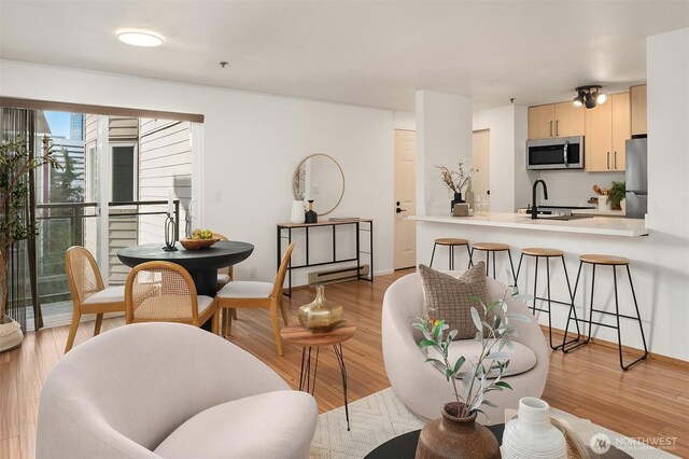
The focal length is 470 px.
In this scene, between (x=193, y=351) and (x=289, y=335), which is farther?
(x=289, y=335)

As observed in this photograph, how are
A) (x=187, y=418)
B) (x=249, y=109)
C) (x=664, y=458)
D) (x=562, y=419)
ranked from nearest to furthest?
1. (x=562, y=419)
2. (x=187, y=418)
3. (x=664, y=458)
4. (x=249, y=109)

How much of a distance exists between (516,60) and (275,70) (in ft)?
7.17

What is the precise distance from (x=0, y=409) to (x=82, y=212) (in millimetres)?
2340

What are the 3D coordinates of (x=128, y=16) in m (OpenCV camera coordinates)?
(-1.39, -1.37, 3.05)

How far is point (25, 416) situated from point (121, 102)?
300 cm

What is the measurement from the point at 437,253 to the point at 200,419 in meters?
3.91

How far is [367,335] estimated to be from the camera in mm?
3988

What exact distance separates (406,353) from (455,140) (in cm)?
384

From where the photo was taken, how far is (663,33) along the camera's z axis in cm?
341

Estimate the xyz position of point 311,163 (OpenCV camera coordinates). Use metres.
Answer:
(-0.41, -0.82, 5.87)

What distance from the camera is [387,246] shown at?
6715mm

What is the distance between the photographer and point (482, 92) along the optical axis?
546 centimetres

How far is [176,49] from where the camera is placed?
3.73 m

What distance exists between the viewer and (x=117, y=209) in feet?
15.6

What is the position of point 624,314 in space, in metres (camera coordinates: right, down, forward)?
(2.19, 0.66, 3.69)

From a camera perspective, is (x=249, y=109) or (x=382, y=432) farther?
(x=249, y=109)

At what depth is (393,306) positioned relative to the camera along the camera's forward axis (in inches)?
100

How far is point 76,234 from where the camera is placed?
4.55 metres

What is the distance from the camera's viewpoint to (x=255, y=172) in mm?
5434

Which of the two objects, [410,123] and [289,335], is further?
[410,123]

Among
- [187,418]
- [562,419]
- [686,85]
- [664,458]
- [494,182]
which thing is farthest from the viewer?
[494,182]

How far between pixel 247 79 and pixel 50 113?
6.02 ft
